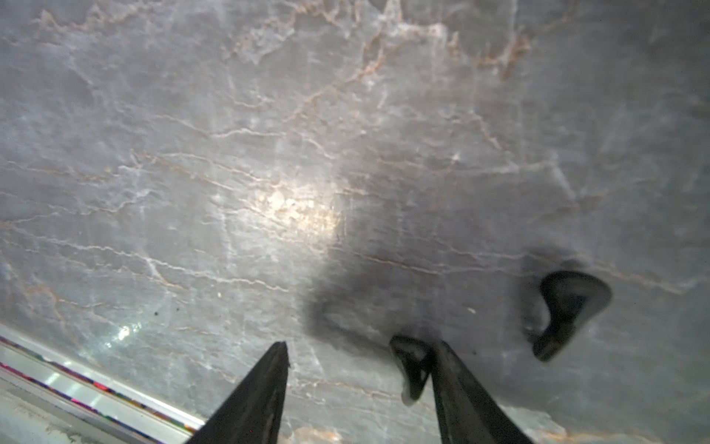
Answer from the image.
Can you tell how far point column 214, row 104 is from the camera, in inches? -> 3.4 inches.
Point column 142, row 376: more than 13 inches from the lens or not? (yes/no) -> No.
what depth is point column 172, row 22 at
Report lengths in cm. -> 8.1 centimetres.
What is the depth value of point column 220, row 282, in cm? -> 10.9 centimetres.
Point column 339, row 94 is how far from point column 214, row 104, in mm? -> 45 millimetres.
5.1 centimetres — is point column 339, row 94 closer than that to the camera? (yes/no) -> No.
